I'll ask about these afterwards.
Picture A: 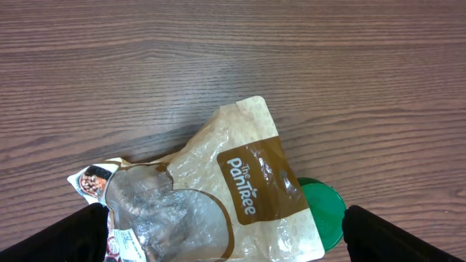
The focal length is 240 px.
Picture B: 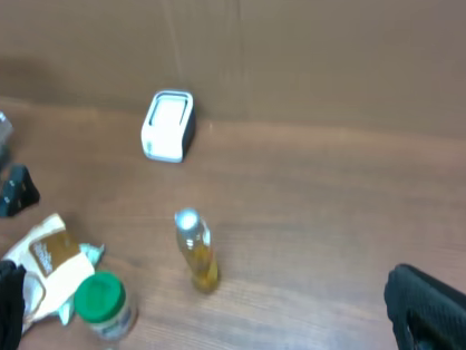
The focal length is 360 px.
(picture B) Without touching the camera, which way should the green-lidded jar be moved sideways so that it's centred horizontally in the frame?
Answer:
right
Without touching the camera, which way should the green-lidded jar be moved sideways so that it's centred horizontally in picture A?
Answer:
left
